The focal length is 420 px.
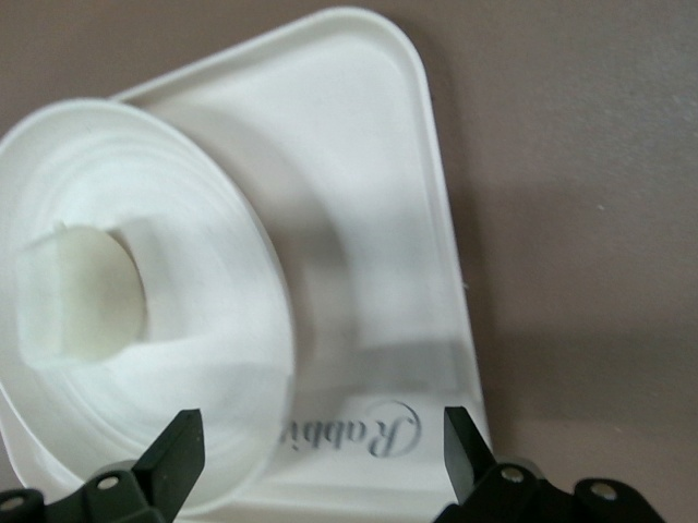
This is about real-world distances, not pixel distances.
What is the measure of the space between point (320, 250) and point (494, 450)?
10.9cm

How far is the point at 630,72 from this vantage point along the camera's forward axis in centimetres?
13.4

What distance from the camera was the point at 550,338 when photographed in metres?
0.156

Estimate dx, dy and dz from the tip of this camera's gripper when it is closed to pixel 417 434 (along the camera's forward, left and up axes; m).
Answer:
(0.013, -0.038, -0.012)

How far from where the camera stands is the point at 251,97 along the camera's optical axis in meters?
0.182

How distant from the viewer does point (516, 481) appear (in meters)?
0.101

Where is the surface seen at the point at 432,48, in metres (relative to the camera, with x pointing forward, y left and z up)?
(0.154, -0.030, 0.079)

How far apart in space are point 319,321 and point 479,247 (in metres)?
0.075

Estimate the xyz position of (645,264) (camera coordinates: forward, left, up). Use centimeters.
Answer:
(14.2, -9.9, 0.0)

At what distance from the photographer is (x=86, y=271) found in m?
0.203

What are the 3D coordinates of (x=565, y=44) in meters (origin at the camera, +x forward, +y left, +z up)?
(0.139, -0.071, 0.073)

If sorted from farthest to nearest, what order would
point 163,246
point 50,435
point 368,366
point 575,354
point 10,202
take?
point 50,435 → point 10,202 → point 163,246 → point 368,366 → point 575,354

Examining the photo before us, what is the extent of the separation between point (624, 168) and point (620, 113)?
0.018 m

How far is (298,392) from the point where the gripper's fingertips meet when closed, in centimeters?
3.5

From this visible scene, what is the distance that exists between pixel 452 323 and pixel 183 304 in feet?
0.433

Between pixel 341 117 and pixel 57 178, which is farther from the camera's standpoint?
pixel 57 178

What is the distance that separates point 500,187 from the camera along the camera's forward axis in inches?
6.05

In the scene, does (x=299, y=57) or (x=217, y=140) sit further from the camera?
(x=217, y=140)

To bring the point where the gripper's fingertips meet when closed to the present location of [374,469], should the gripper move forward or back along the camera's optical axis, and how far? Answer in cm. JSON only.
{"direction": "forward", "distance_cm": 2.3}

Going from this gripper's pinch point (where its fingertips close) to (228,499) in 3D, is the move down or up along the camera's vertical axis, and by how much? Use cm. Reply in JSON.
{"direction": "down", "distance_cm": 5.7}

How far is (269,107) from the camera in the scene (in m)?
0.180

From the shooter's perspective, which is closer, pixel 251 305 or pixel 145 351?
pixel 251 305

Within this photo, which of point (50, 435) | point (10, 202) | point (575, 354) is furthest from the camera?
point (50, 435)

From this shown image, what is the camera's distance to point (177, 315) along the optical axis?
214mm

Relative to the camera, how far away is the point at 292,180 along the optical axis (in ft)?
0.591

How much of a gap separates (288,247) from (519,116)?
0.346 feet

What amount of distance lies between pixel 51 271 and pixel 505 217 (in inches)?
7.88
